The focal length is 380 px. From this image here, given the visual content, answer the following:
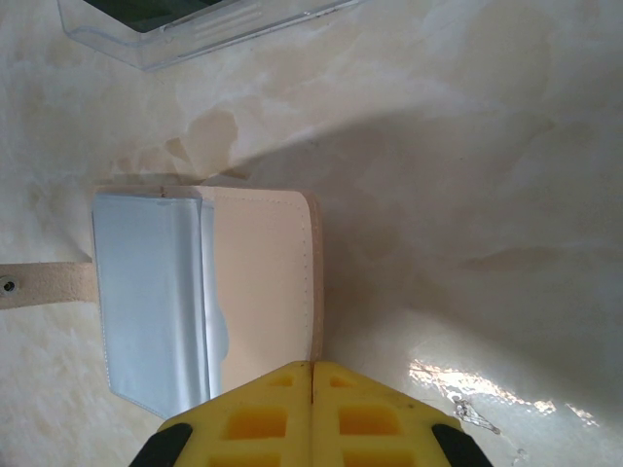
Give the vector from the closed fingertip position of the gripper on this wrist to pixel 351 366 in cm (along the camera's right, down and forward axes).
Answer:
(1.3, 0.7, 3.3)

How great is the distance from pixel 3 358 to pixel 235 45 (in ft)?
1.010

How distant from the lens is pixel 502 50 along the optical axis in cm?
9.1

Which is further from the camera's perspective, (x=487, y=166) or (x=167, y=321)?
(x=167, y=321)

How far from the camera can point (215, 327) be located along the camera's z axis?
0.459 ft

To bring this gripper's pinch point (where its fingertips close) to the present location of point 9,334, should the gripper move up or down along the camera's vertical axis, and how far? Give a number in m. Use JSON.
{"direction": "down", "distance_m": 0.036}

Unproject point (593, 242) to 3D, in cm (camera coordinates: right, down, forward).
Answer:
(6.5, 0.1, 8.7)

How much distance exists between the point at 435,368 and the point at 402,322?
0.016 m

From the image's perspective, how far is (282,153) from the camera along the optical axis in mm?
129

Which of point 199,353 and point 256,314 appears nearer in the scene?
point 256,314

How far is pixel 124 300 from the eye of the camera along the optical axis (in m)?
0.167

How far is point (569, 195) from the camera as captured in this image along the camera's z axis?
0.088 meters

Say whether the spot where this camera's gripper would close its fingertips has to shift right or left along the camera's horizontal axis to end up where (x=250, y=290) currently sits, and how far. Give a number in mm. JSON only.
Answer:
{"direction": "left", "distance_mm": 21}

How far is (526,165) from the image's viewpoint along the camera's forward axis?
0.092 metres

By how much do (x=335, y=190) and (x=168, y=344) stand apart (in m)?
0.092

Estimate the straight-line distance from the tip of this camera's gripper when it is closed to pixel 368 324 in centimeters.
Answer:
3.4

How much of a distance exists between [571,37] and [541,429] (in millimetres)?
96

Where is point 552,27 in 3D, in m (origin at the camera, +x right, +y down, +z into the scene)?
(0.054, -0.048, 0.086)

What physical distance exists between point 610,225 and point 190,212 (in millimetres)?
124

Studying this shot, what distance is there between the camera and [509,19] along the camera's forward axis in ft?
0.294

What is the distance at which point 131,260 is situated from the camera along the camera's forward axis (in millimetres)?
159

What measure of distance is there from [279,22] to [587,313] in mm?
120

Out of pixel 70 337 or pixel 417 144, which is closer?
pixel 417 144

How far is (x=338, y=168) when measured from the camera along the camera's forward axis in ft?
0.391

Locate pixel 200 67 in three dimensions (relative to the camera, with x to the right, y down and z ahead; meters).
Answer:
(-0.042, -0.064, 0.143)

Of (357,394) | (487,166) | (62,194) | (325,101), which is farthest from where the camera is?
(62,194)

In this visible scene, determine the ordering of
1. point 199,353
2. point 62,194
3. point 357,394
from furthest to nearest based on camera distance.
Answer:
1. point 62,194
2. point 199,353
3. point 357,394
